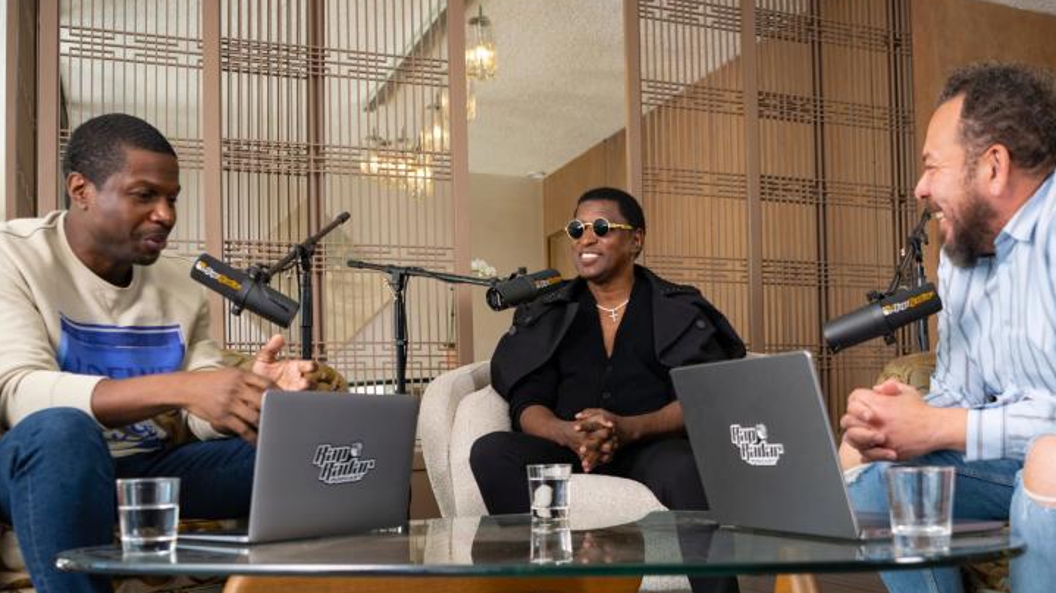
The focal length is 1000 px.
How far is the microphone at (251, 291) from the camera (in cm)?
188.5
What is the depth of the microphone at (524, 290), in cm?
234.4
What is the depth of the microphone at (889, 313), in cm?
152.5
